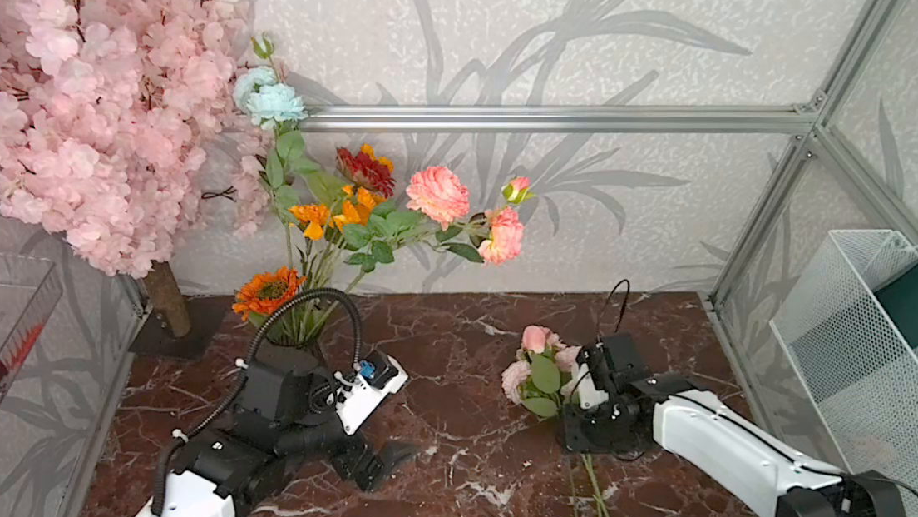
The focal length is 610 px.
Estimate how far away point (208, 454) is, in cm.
55.9
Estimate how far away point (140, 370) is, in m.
1.128
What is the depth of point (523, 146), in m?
1.032
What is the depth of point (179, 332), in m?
1.153
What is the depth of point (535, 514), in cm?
94.1
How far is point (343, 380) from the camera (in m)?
0.641
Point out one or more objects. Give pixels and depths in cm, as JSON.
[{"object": "pink cherry blossom tree", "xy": [125, 141], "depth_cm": 80.9}]
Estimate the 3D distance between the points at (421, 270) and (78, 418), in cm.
68.6
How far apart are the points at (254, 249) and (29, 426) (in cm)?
49.3
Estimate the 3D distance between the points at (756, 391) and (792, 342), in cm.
28.2
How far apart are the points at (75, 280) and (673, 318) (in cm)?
111.1
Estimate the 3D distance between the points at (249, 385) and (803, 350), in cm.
77.5
